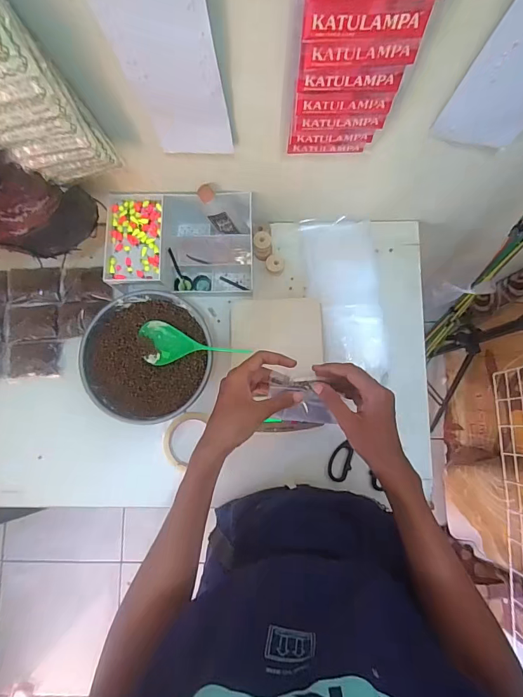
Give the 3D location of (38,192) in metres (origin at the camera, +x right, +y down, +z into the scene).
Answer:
(-0.276, -0.193, 0.497)

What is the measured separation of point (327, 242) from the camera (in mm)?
705

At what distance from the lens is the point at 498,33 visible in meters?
0.36

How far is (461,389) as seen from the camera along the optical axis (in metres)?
1.24

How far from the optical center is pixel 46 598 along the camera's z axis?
1569mm

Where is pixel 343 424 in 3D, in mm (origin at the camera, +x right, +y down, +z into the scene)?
(95, 89, 469)

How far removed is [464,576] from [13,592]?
173.4cm

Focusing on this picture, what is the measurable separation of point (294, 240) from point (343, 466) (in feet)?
1.30

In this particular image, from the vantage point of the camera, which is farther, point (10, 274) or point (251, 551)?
point (10, 274)

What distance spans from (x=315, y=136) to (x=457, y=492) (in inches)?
41.96

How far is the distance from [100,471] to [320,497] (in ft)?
1.76

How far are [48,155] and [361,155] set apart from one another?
38.2 centimetres

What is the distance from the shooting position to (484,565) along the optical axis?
114.3 cm

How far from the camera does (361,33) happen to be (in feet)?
1.08

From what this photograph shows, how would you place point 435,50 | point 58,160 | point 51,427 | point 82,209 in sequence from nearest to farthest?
point 435,50, point 58,160, point 82,209, point 51,427

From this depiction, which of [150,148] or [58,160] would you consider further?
[150,148]

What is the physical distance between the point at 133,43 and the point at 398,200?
19.51 inches

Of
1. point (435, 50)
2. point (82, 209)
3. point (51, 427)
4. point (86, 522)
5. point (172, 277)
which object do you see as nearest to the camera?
point (435, 50)

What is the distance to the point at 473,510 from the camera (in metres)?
1.10

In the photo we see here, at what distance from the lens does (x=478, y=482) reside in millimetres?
1028

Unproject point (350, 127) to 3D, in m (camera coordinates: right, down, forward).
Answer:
(0.102, -0.253, 0.460)

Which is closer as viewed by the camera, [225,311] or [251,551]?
[251,551]

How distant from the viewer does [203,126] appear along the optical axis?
470mm
